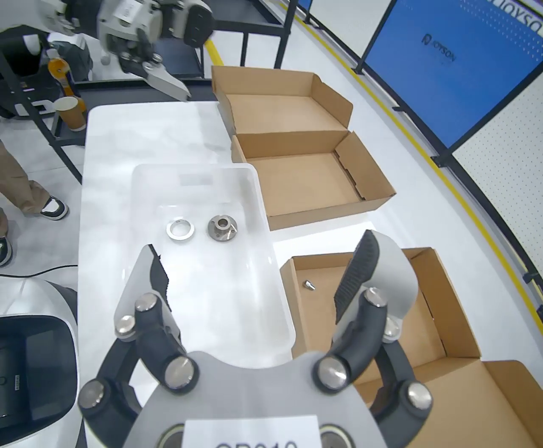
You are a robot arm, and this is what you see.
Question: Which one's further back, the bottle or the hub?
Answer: bottle

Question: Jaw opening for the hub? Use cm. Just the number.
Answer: 5.4

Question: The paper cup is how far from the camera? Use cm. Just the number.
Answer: 63.1

